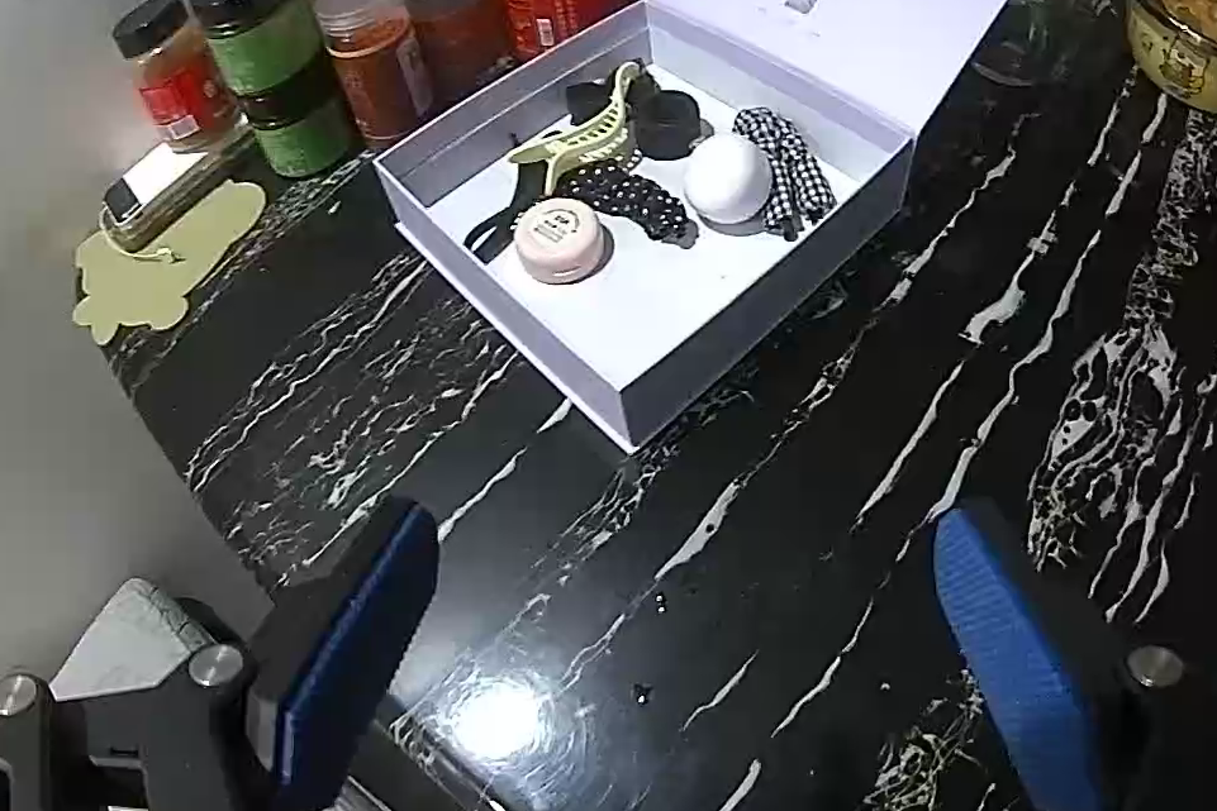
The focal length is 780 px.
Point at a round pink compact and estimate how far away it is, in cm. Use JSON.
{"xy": [562, 238], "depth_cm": 42.6}
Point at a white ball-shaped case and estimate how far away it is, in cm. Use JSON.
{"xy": [728, 179], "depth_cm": 43.1}
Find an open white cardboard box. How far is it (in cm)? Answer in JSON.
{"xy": [716, 352], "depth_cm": 37.9}
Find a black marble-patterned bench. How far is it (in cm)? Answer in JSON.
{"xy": [969, 366], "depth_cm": 40.7}
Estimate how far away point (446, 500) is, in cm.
36.1
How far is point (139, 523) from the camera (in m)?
0.636
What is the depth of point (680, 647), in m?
0.320
